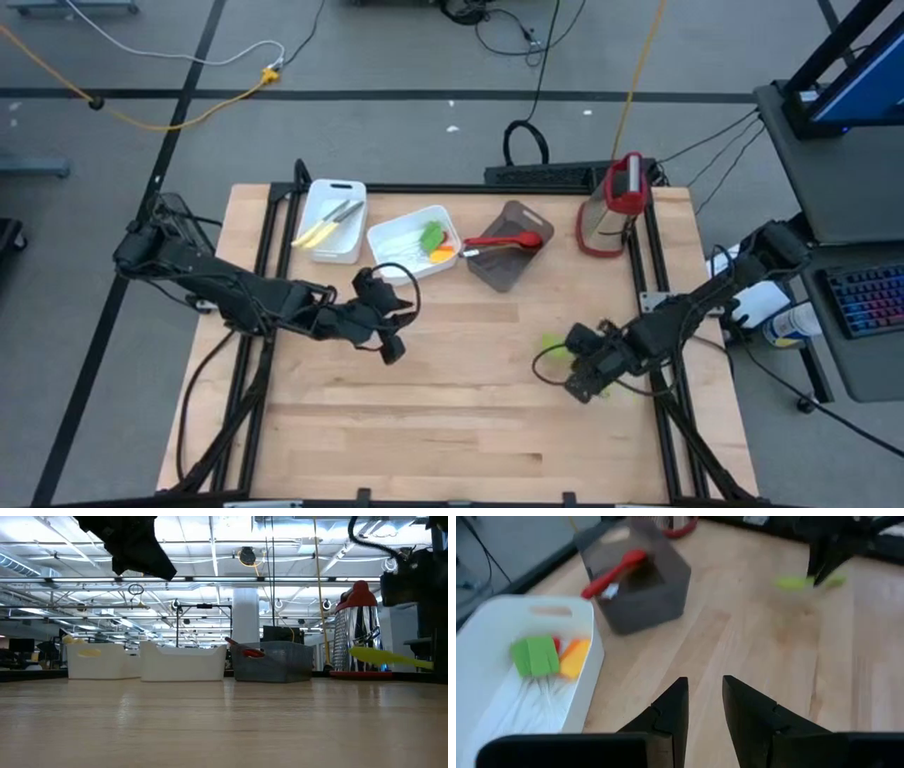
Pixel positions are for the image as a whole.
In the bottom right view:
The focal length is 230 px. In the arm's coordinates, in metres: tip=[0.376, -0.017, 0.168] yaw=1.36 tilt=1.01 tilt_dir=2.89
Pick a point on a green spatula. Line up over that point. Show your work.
Green spatula: pixel (535, 654)
Going straight down, the gripper lands at: (682, 759)
Offset right in the image ≈ -0.190 m
Offset up in the image ≈ 0.115 m
Image right, in the arm's axes = (cos(yaw), sin(yaw)) = (cos(1.36), sin(1.36)) = (0.209, 0.978)
Image up, in the arm's axes = (-sin(yaw), cos(yaw)) = (-0.978, 0.209)
Move = offset right * image right + offset up * image up = -0.190 * (0.209, 0.978) + 0.115 * (-0.978, 0.209) = (-0.152, -0.162) m
Goal = tip + move = (0.376, -0.017) + (-0.152, -0.162) = (0.224, -0.179) m
Distance to move = sqrt((-0.152)^2 + (-0.162)^2) = 0.222 m
Lined up before moving (within 0.02 m)? 0.222 >= 0.02, so no
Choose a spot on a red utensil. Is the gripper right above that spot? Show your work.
Red utensil: pixel (613, 573)
Going straight down, the gripper lands at: (682, 759)
Offset right in the image ≈ -0.108 m
Offset up in the image ≈ 0.240 m
Image right, in the arm's axes = (cos(yaw), sin(yaw)) = (cos(1.36), sin(1.36)) = (0.209, 0.978)
Image up, in the arm's axes = (-sin(yaw), cos(yaw)) = (-0.978, 0.209)
Move = offset right * image right + offset up * image up = -0.108 * (0.209, 0.978) + 0.240 * (-0.978, 0.209) = (-0.257, -0.055) m
Goal = tip + move = (0.376, -0.017) + (-0.257, -0.055) = (0.119, -0.072) m
Distance to move = sqrt((-0.257)^2 + (-0.055)^2) = 0.263 m
Lined up (within 0.02 m)? 0.263 >= 0.02, so no
